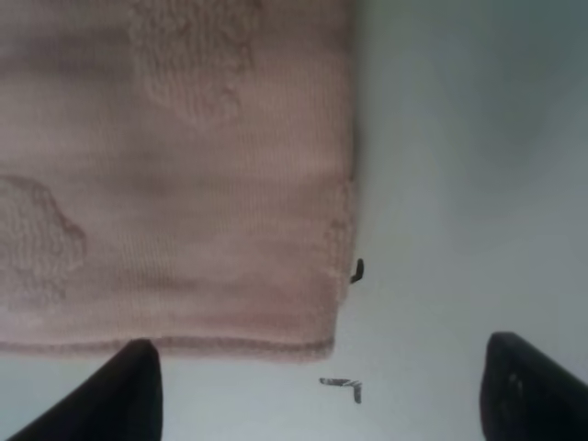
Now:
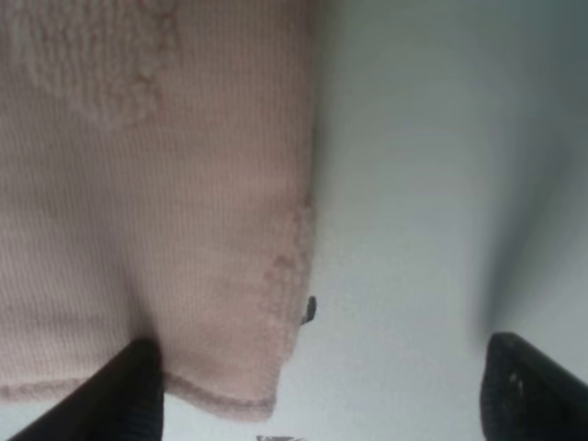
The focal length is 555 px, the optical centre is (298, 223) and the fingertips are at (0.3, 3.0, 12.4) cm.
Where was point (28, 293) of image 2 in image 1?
[141, 259]
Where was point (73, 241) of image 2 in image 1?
[177, 216]
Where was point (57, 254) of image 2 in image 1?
[164, 227]
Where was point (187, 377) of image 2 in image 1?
[263, 330]
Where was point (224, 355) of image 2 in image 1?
[294, 304]
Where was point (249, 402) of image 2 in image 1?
[314, 344]
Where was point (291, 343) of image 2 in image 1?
[345, 292]
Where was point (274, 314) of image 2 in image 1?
[333, 266]
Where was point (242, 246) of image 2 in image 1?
[304, 214]
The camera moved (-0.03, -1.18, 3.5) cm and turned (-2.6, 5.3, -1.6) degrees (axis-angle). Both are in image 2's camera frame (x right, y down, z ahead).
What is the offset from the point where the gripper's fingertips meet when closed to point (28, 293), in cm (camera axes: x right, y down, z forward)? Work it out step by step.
In image 1: (141, 259)
Lens distortion: small
Corrected for the turn = (141, 259) rotated by (2.6, -5.3, 1.6) degrees = (84, 229)
Shift in y = 229 - 293 = -64 px
Pixels from centre = 229 - 223 = 6 px
Depth = (focal length * move down - pixels from centre * move ahead) / shift = (555 * (-1.18) - 6 * 3.5) / (-64) = (-654.9 - 21) / (-64) = -675.9 / (-64) = 10.6 cm
Right of the camera = (x - centre x) * depth / focal length = (28 - 298) * 10.6 / 555 = -5.2 cm
Down from the camera = (y - centre y) * depth / focal length = (293 - 223) * 10.6 / 555 = 1.3 cm
From the fingertips = (right, down, depth) - fingertips = (-5.2, 1.3, 10.6) - (0.3, 3.0, 12.4) = (-5.5, -1.7, -1.8) cm
If I closed now, would that point be between the fingertips? no
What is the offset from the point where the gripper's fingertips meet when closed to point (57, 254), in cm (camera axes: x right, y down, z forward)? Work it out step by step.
In image 1: (164, 227)
Lens distortion: small
Corrected for the turn = (164, 227) rotated by (2.6, -5.3, 1.6) degrees = (108, 197)
Shift in y = 197 - 254 = -57 px
Pixels from centre = 197 - 223 = -26 px
Depth = (focal length * move down - pixels from centre * move ahead) / shift = (555 * (-1.18) - (-26) * 3.5) / (-57) = (-654.9 - (-91)) / (-57) = -563.9 / (-57) = 9.9 cm
Right of the camera = (x - centre x) * depth / focal length = (57 - 298) * 9.9 / 555 = -4.3 cm
Down from the camera = (y - centre y) * depth / focal length = (254 - 223) * 9.9 / 555 = 0.6 cm
From the fingertips = (right, down, depth) - fingertips = (-4.3, 0.6, 9.9) - (0.3, 3.0, 12.4) = (-4.6, -2.4, -2.5) cm
If I closed now, would that point be between the fingertips? no
